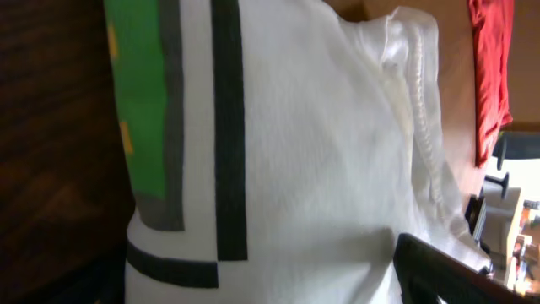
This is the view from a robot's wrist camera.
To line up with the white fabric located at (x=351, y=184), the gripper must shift right.
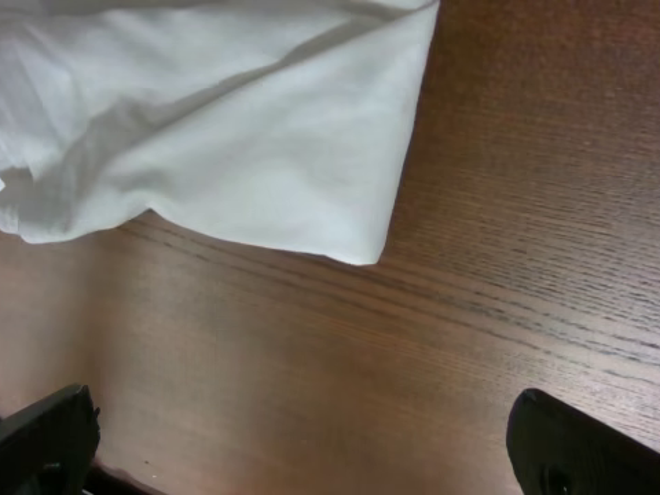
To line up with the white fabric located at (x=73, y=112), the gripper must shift left.
